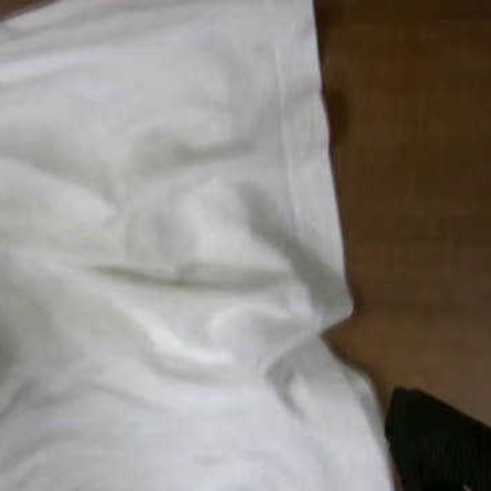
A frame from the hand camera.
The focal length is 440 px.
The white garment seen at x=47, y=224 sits 25 cm from the gripper's fingertips.
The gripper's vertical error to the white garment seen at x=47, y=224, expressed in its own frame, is 5 cm down.
